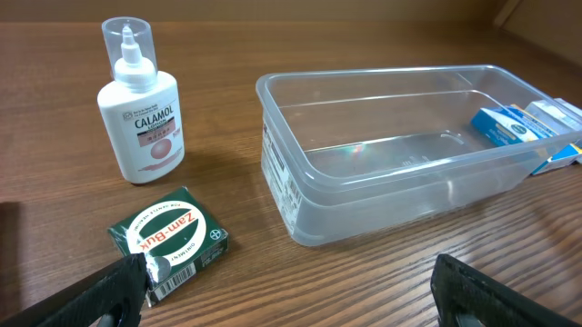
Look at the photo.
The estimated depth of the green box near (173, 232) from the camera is 216 mm.
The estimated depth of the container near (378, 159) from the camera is 350 mm.
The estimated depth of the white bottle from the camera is 216 mm.
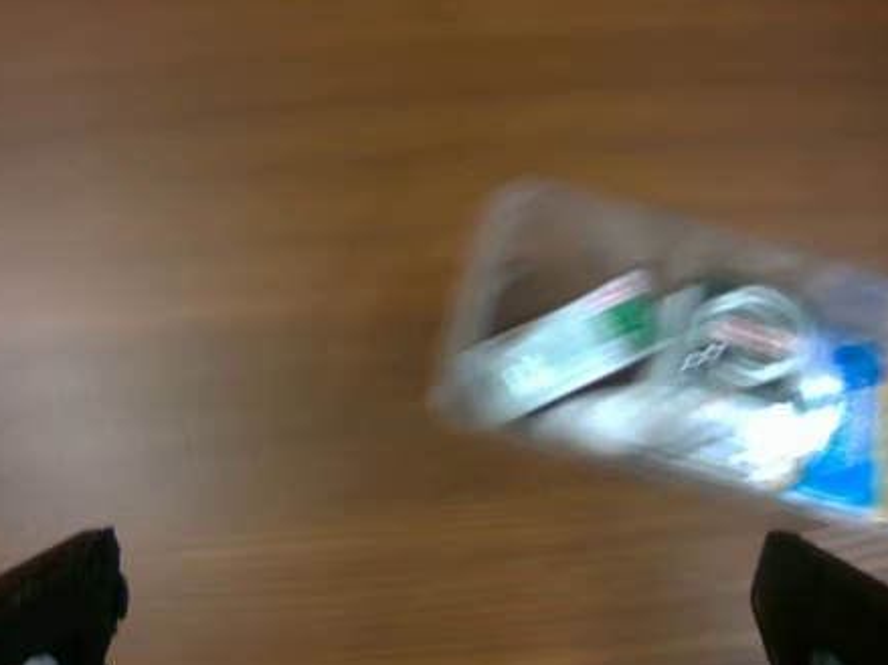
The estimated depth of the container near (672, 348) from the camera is 401 mm.
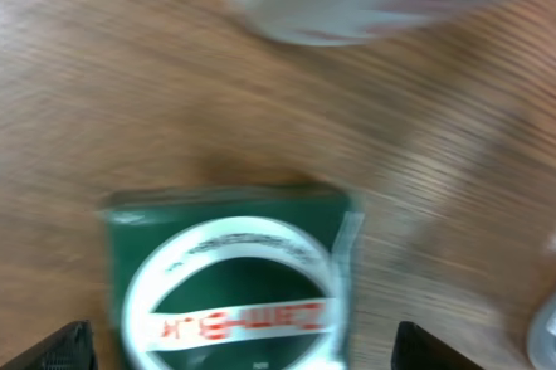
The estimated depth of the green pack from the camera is 103 mm.
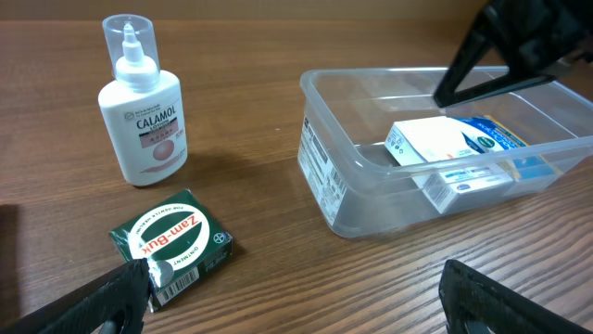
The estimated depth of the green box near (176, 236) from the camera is 215 mm.
